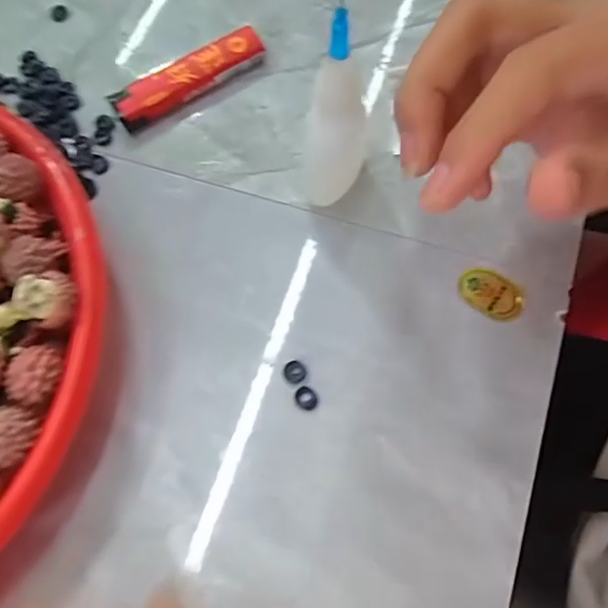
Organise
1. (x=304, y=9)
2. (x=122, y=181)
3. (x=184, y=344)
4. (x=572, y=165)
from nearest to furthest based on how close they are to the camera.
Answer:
(x=572, y=165)
(x=184, y=344)
(x=122, y=181)
(x=304, y=9)

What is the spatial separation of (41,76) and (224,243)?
0.434ft

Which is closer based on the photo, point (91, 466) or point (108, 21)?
point (91, 466)

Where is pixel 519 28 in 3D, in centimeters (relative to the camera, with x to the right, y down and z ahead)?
(6.1, -7.8, 15.8)

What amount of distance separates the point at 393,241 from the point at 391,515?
11.2cm

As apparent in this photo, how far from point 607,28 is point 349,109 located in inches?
3.13

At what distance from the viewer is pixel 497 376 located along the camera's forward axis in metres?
0.21

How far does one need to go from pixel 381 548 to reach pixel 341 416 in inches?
1.93

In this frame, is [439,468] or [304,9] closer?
[439,468]

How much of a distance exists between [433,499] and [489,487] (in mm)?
21

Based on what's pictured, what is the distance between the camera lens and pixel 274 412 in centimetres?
20.9

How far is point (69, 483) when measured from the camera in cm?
19.9

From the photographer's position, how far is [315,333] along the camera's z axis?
0.22 metres

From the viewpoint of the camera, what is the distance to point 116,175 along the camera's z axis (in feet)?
0.82

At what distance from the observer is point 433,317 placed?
0.23 meters

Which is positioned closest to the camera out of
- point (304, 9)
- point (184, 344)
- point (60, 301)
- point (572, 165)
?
point (572, 165)

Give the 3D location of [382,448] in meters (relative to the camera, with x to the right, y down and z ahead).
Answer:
(0.030, 0.055, 0.204)

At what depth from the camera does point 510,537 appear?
0.619ft

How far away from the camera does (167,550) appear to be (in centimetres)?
19.1

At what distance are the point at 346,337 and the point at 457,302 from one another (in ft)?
0.16

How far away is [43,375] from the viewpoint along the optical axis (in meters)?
0.18

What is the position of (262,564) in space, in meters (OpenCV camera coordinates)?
(-0.015, 0.093, 0.190)

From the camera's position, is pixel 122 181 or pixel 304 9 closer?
pixel 122 181
